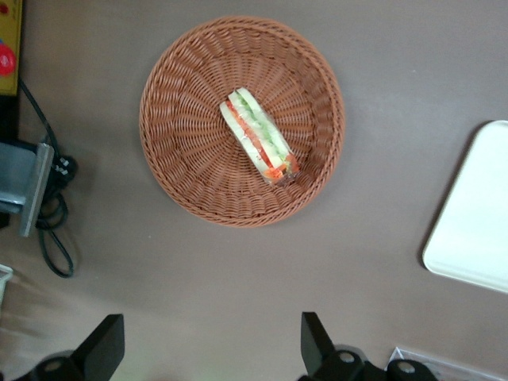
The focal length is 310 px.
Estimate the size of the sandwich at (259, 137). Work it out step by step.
Actual size ≈ 16.1 cm
Edges: (231, 94), (289, 182)
Size in the image = √((289 - 231)² + (182 - 94)²) = 105 px
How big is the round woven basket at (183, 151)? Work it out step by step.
Actual size ≈ 29.2 cm
Edges: (242, 17), (242, 226)
Size in the image = 226 - 17 = 209 px
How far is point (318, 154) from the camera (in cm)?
46.4
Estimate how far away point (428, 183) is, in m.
0.501
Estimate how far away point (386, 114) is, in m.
0.478
